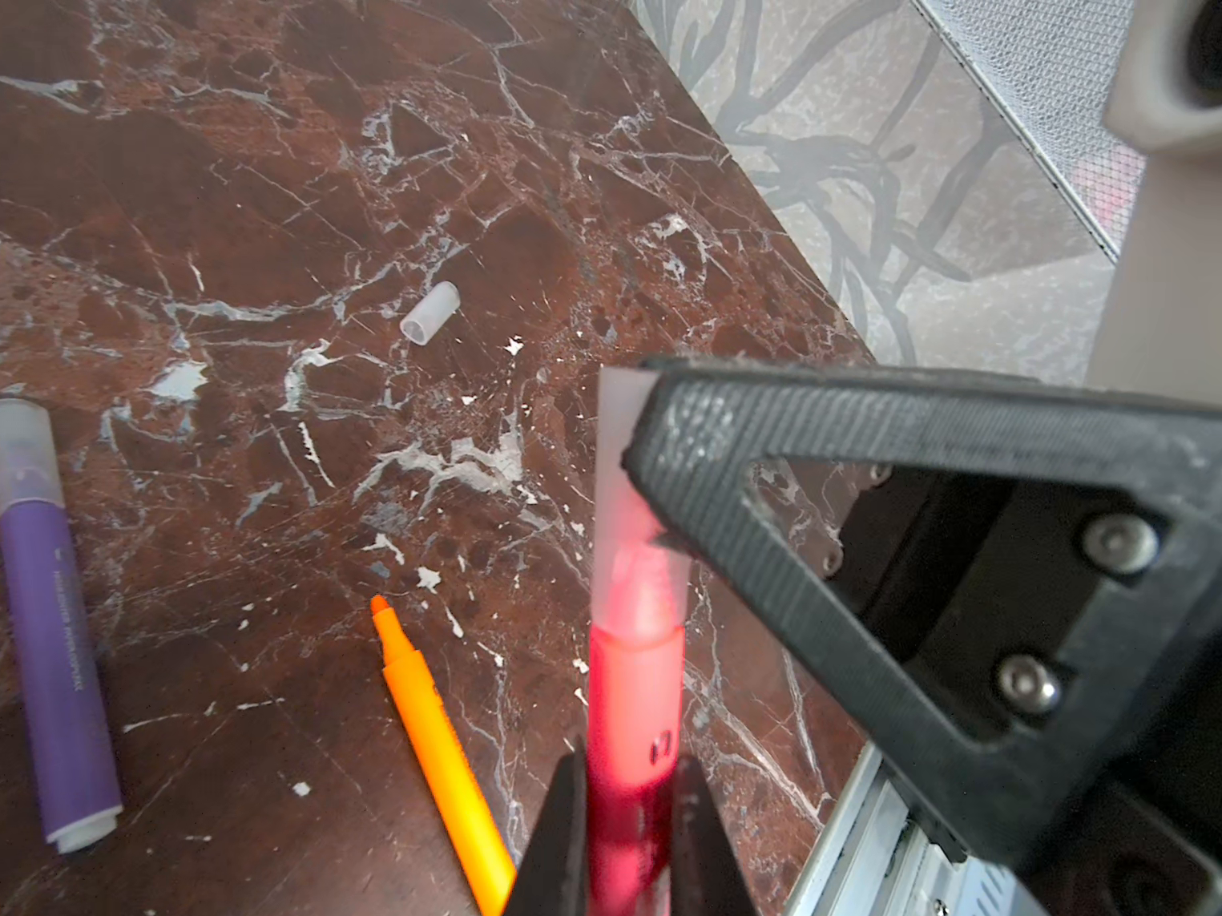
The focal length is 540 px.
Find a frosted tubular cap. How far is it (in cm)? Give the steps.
Position in the image: (17, 422)
Edges: (12, 398), (28, 500)
Size in the image = sqrt((28 - 12)^2 + (500 - 398)^2) = 103 px
Physical size ≈ 3.5 cm
Distance = focal length * physical size / size in the image = 540 * 3.5 / 103 = 18.3 cm
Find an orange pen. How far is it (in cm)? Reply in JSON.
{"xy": [444, 763], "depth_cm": 20.2}
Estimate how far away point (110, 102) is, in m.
0.252
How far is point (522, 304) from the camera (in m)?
0.339
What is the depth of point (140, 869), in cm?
16.1
